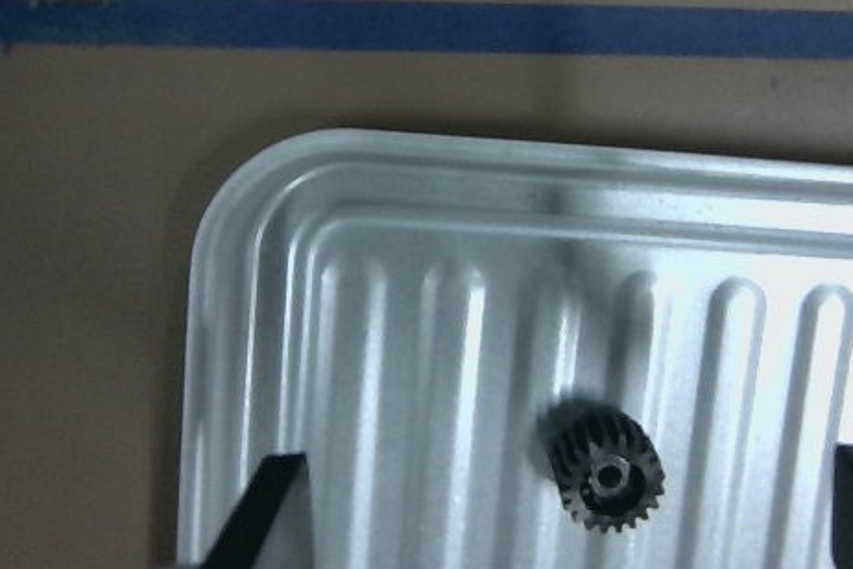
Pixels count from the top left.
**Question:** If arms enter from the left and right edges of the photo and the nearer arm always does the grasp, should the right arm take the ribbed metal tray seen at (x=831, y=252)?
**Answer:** Yes.

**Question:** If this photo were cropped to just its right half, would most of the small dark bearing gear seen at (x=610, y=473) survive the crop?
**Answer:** Yes.

